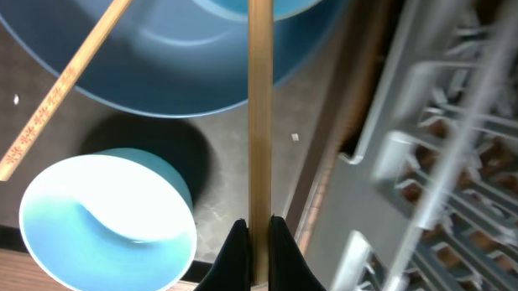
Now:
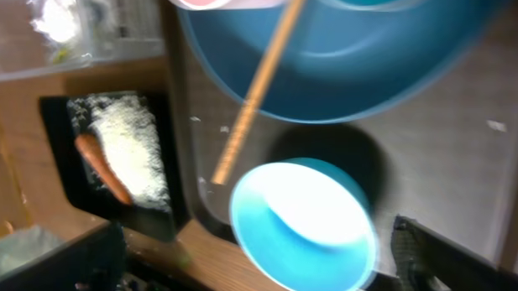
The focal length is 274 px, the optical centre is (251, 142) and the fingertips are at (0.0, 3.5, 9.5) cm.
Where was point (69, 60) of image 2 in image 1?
out of view
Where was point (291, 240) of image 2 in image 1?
[104, 239]
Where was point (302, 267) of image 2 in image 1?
[116, 268]
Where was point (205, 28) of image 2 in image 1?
out of view
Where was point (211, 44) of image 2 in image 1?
out of view
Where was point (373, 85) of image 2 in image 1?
[210, 86]
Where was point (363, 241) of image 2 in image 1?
[184, 234]
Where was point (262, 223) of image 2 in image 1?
[66, 222]
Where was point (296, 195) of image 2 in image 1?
[115, 190]
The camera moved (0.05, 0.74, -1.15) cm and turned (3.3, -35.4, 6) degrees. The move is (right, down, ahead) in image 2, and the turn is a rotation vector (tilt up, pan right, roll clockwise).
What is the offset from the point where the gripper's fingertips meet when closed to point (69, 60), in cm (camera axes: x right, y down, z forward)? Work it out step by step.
Same point in image 1: out of view, so can't triangulate
Depth ≈ 24.4 cm
Right of the camera ≈ -16.5 cm
Down from the camera ≈ -7.4 cm
From the fingertips = (right, down, depth) - fingertips = (-16.5, -7.4, 24.4) - (0.0, 3.5, 9.5) = (-16.5, -10.9, 14.9) cm
Between the fingers? no
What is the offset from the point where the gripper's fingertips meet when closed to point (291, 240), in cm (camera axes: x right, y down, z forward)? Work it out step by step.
Same point in image 1: (104, 239)
Lens distortion: small, but the parallax is too slight for a reliable depth
Depth ≈ 26.7 cm
Right of the camera = (x - centre x) × depth / focal length = (291 - 251) × 26.7 / 274 = 3.9 cm
Down from the camera = (y - centre y) × depth / focal length = (240 - 142) × 26.7 / 274 = 9.5 cm
From the fingertips = (right, down, depth) - fingertips = (3.9, 9.5, 26.7) - (0.0, 3.5, 9.5) = (3.9, 6.0, 17.2) cm
Between the fingers? no
